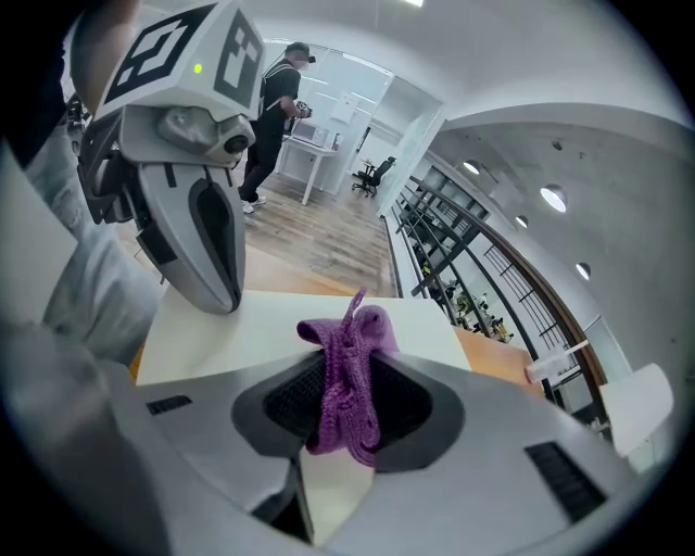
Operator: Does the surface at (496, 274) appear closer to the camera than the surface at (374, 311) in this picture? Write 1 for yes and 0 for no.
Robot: 0
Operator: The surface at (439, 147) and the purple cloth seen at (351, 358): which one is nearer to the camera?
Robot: purple cloth seen at (351, 358)
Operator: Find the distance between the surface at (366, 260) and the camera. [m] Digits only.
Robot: 1.85
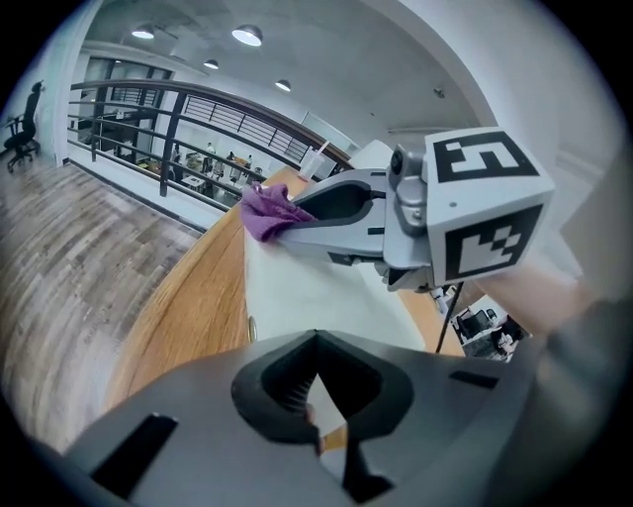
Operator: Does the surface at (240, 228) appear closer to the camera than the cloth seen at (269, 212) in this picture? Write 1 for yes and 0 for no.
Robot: 0
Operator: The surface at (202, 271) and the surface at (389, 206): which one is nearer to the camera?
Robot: surface at (389, 206)
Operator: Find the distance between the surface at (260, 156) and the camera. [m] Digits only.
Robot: 3.83
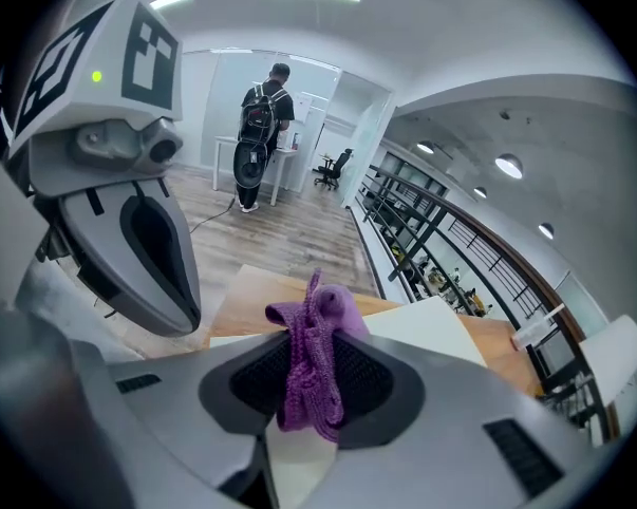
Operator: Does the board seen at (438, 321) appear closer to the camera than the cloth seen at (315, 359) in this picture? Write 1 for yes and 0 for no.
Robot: 0
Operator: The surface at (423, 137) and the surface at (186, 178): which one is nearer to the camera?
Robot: surface at (186, 178)
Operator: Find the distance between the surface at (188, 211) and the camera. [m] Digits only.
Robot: 1.50
